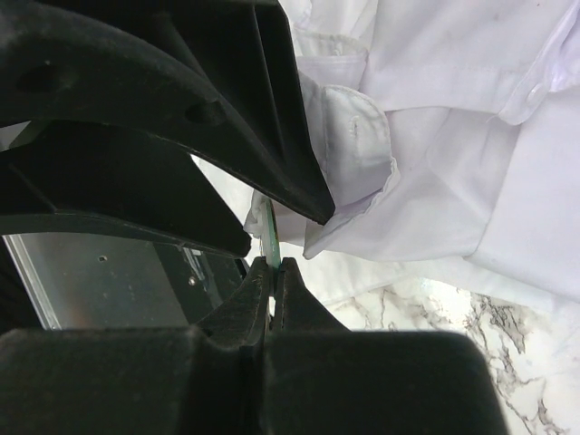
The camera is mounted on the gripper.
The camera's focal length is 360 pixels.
Q1. Say which is nearer to the lens: pixel <401, 122> or pixel <66, 311>.
[A] pixel <401, 122> [B] pixel <66, 311>
A1. A

Q2. Pixel <322, 261> is how far from the camera?
[A] 734 mm [B] 337 mm [C] 1599 mm [D] 155 mm
A2. B

Q3. please estimate depth for pixel <141, 305>
[A] 519 mm [B] 303 mm [C] 888 mm [D] 1521 mm
A3. A

Q4. From the camera's point of view, is pixel <53, 289> or pixel <27, 134> farther away?
[A] pixel <27, 134> [B] pixel <53, 289>
A4. B

Q5. Compute the norm of the vector from pixel <322, 261> to pixel <27, 134>.
[A] 260 mm [B] 464 mm [C] 1473 mm [D] 826 mm
A5. A

Q6. distance from pixel <66, 311> to pixel <53, 289>?
[A] 11 mm [B] 24 mm [C] 50 mm
A6. C

Q7. what is distance of pixel <83, 214> to the camera
[A] 201 mm [B] 107 mm [C] 378 mm
A7. B

